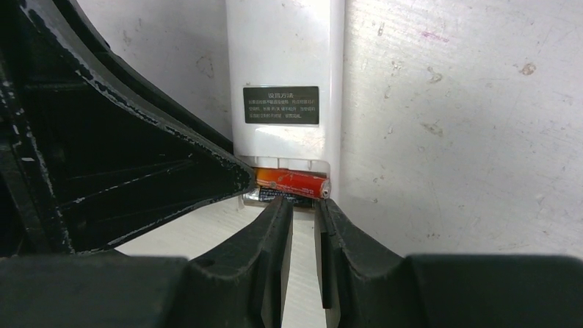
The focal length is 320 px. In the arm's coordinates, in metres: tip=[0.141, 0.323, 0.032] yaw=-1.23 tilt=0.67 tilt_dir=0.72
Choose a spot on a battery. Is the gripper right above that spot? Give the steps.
Battery: pixel (297, 182)
Spot straight below the gripper: (305, 199)
Gap right in the picture ≈ -0.005 m
Gap up in the picture ≈ 0.008 m
Picture right, in the arm's axes = (cos(yaw), sin(yaw)) = (cos(-1.23), sin(-1.23)) = (0.334, -0.942)
Picture up, in the arm's axes = (-sin(yaw), cos(yaw)) = (0.942, 0.334)
Move = gap right × picture right + gap up × picture up = -0.005 × (0.334, -0.942) + 0.008 × (0.942, 0.334) = (0.006, 0.007) m
Goal = tip + move = (0.141, 0.323) + (0.006, 0.007) = (0.147, 0.330) m
Distance to move = √(0.006² + 0.007²) = 0.009 m
Lined up (within 0.02 m)? 0.009 < 0.02, so yes
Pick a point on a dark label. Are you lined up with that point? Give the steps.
Dark label: pixel (275, 104)
Spot straight below the gripper: (305, 199)
Gap right in the picture ≈ -0.015 m
Gap up in the picture ≈ 0.044 m
Picture right, in the arm's axes = (cos(yaw), sin(yaw)) = (cos(-1.23), sin(-1.23)) = (0.334, -0.942)
Picture up, in the arm's axes = (-sin(yaw), cos(yaw)) = (0.942, 0.334)
Move = gap right × picture right + gap up × picture up = -0.015 × (0.334, -0.942) + 0.044 × (0.942, 0.334) = (0.036, 0.029) m
Goal = tip + move = (0.141, 0.323) + (0.036, 0.029) = (0.177, 0.352) m
Distance to move = √(0.036² + 0.029²) = 0.046 m
Lined up (within 0.02 m)? 0.046 ≥ 0.02, so no
